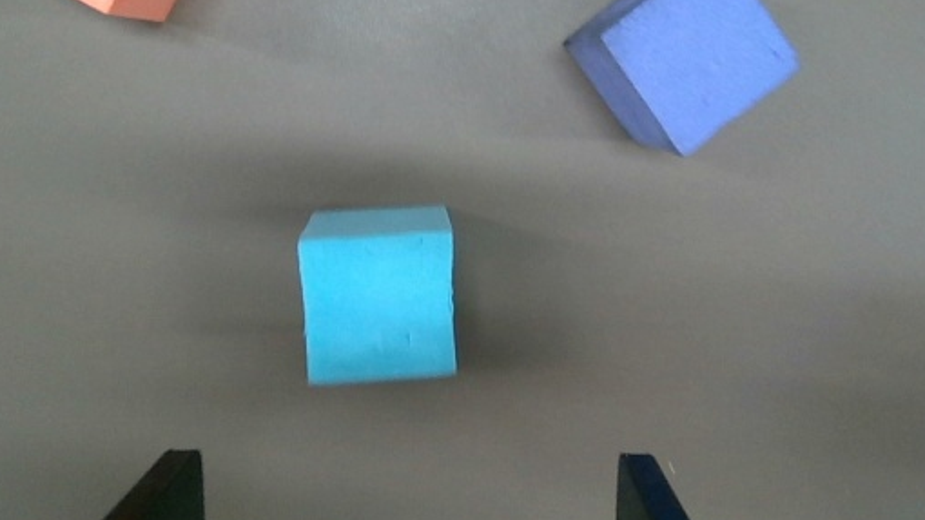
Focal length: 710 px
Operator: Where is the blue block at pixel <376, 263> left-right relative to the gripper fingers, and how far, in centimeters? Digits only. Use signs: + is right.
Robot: -2.1
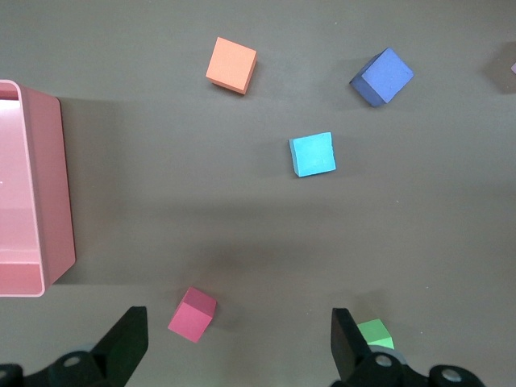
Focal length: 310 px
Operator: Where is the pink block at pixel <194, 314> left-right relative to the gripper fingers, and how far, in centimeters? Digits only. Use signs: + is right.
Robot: -10.5
